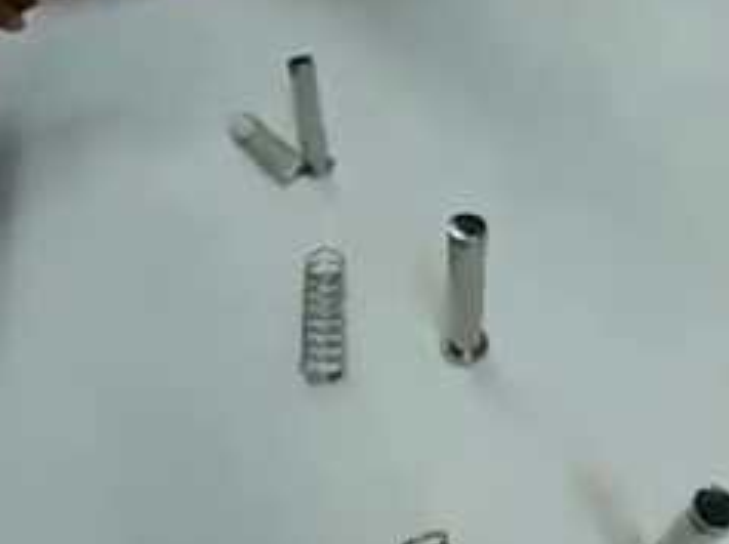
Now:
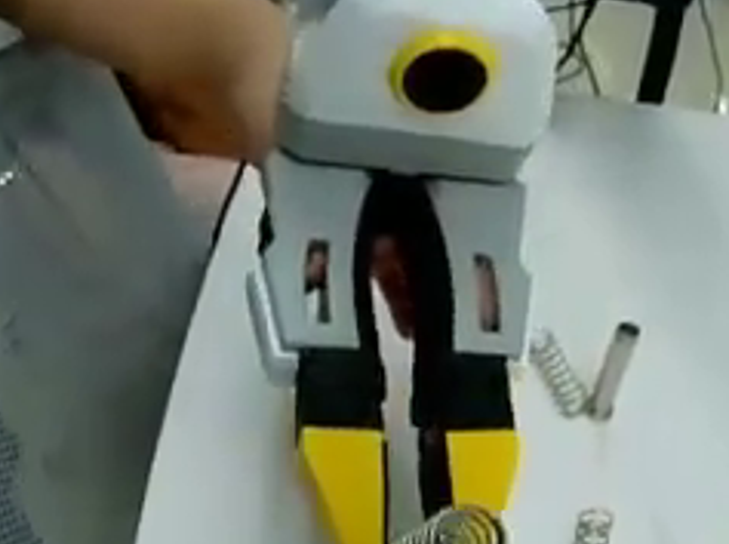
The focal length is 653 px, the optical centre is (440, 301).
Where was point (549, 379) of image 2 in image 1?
[261, 156]
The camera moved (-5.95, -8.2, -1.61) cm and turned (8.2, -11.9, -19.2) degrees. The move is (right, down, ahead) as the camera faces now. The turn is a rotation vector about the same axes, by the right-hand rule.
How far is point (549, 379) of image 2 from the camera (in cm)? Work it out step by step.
Match in image 1: (261, 156)
Lens distortion: too large to triangulate
Depth ≈ 33.9 cm
